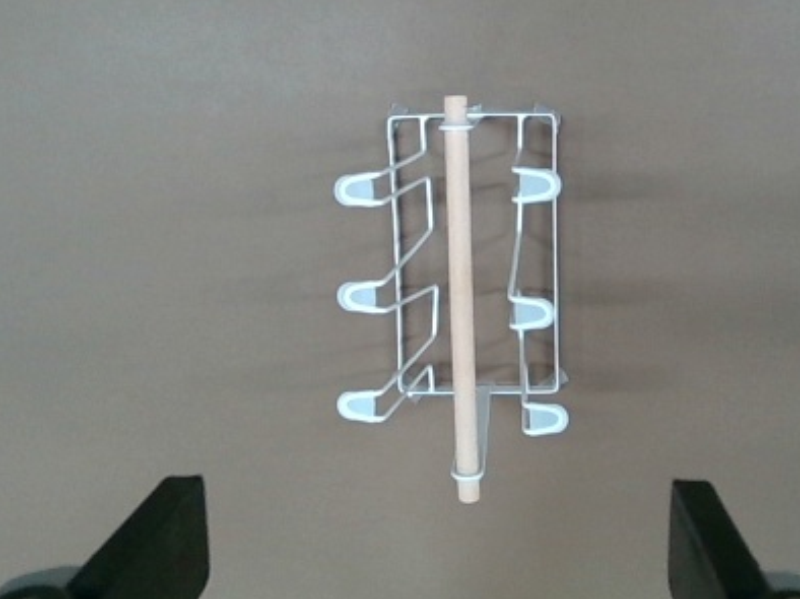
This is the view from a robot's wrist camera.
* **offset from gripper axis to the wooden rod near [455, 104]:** 8 mm left; 108 mm up
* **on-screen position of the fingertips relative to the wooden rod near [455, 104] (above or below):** below
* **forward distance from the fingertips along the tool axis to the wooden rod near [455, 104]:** 297 mm
